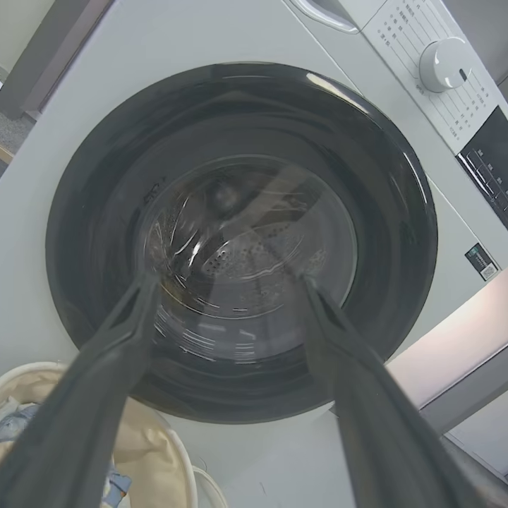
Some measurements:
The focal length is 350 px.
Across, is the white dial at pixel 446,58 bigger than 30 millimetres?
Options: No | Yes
Yes
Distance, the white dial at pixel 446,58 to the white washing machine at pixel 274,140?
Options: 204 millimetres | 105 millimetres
204 millimetres
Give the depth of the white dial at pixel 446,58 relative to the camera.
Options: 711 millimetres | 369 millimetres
369 millimetres
